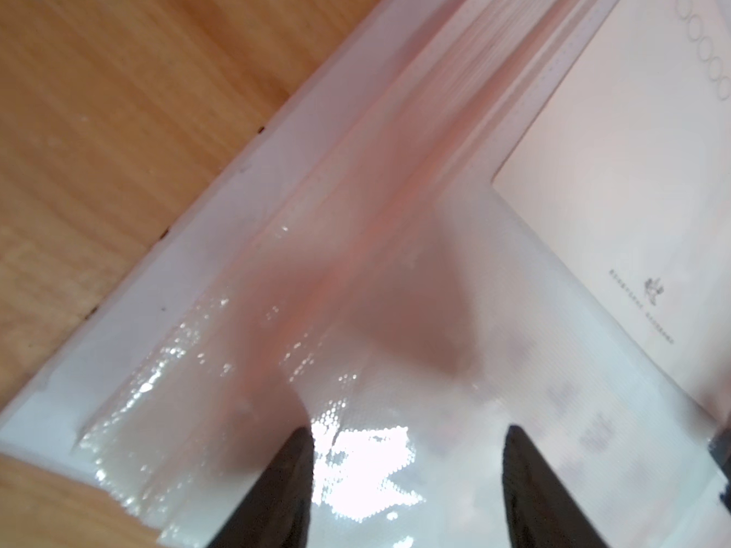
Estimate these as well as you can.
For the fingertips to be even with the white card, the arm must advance 5.7cm.
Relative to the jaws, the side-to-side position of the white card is 8.3cm to the right.
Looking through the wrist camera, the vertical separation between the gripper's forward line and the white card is 5.1cm up.
